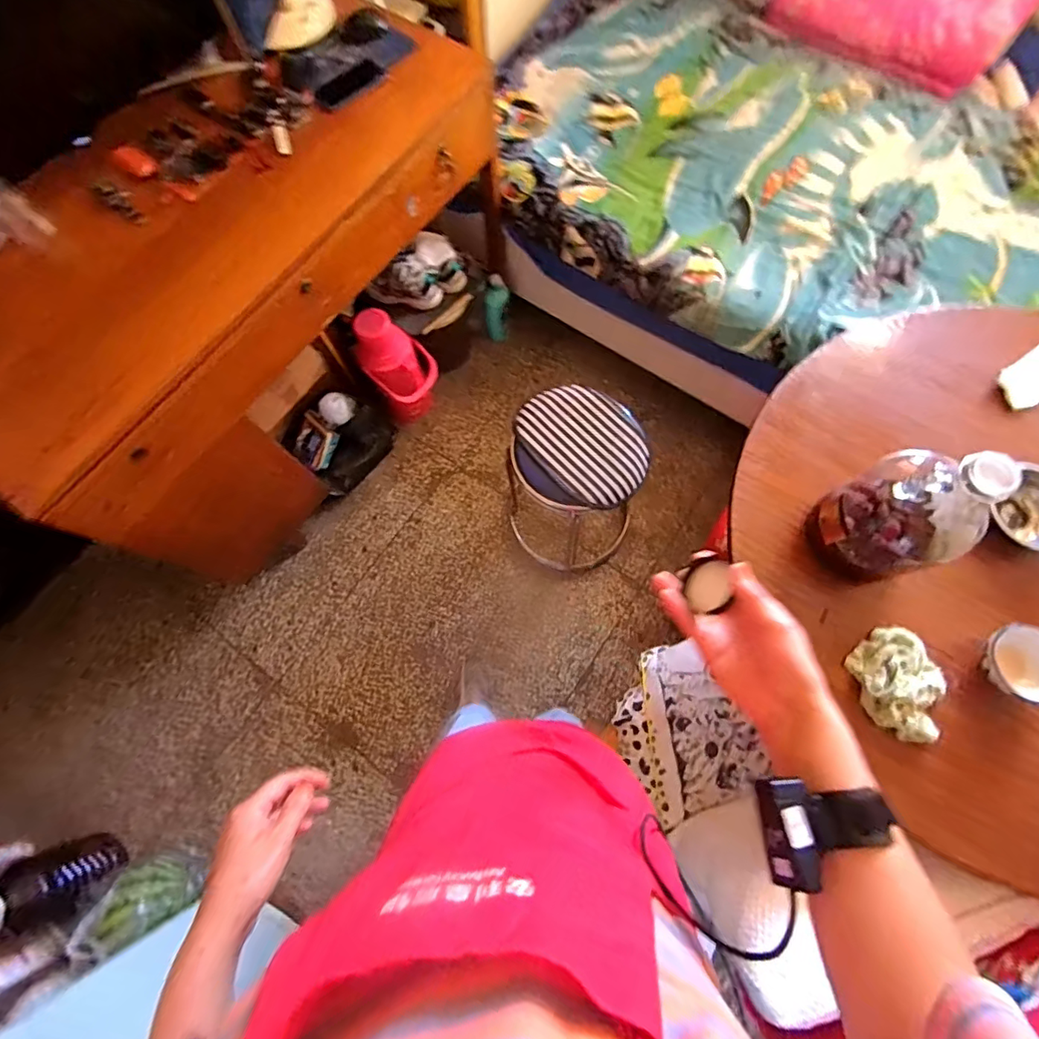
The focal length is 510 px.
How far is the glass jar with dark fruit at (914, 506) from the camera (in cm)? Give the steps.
Opposite edges: (805, 533), (1023, 480)
Real span ≈ 28.6 cm
Apparent span = √((1023 - 805)² + (533 - 480)²) = 224 px
Distance = focal length · real span / apparent span = 510 · 28.6 / 224 = 65.1 cm
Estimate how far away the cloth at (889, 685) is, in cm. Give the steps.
Opposite edges: (898, 627), (899, 741)
Real span ≈ 15.8 cm
Apparent span = √((899 - 898)² + (741 - 627)²) = 114 px
Distance = focal length · real span / apparent span = 510 · 15.8 / 114 = 70.7 cm
